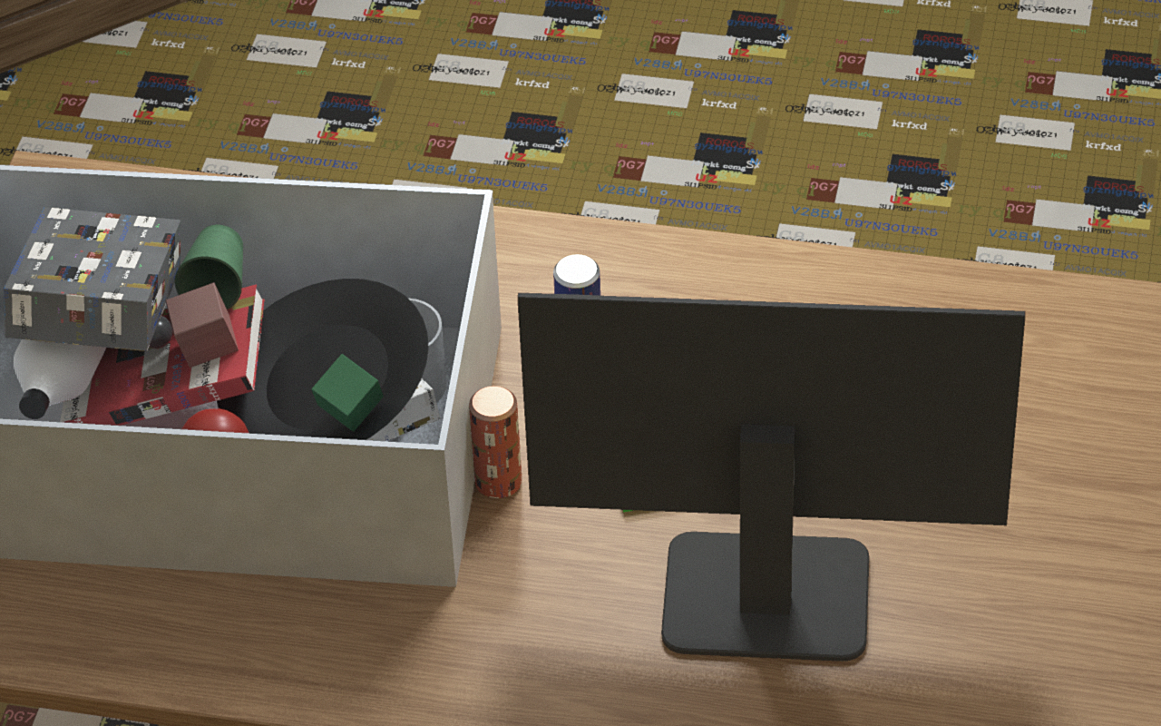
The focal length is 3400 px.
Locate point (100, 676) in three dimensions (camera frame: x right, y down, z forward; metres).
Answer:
(-0.515, 0.336, 3.648)

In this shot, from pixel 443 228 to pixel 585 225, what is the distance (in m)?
0.286

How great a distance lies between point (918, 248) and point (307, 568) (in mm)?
1517

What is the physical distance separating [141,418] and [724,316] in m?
0.751

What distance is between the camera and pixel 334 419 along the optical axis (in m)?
3.745

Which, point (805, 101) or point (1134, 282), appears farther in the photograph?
point (805, 101)

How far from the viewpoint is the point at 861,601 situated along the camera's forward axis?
12.059 ft

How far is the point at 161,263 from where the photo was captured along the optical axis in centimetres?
375.7

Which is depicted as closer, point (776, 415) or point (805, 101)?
point (776, 415)

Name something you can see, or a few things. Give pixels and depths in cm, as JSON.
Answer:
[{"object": "plate", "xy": [315, 345], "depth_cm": 381.9}, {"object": "cup", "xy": [213, 264], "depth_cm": 389.1}]

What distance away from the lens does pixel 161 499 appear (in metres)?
3.669

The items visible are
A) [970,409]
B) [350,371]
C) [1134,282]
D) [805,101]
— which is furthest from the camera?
[805,101]

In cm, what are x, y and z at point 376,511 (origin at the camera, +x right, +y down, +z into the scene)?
(-21.8, 15.9, 364.5)

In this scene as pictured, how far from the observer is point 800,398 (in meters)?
3.462

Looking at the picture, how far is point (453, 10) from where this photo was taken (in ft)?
17.613

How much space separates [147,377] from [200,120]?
1466mm

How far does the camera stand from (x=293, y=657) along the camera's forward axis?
3.658 m

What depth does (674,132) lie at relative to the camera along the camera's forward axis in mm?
5153
